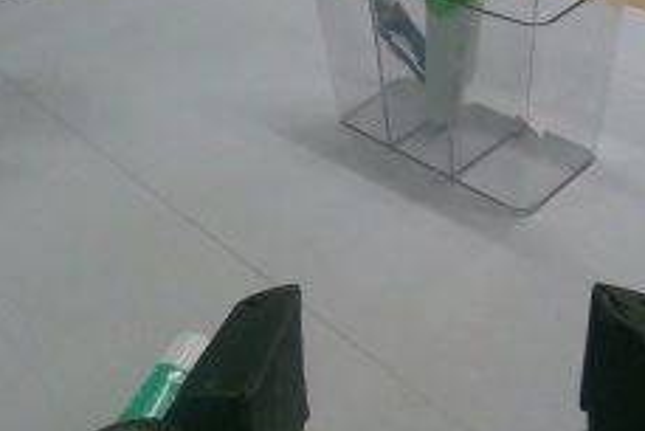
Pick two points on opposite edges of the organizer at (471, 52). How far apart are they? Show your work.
True size ≈ 13.2 cm
Edge pixels: (333, 85), (606, 85)
Size in the image = 606 − 333 = 273 px
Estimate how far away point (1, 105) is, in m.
0.386
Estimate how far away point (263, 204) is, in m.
0.293
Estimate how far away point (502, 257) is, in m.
0.254
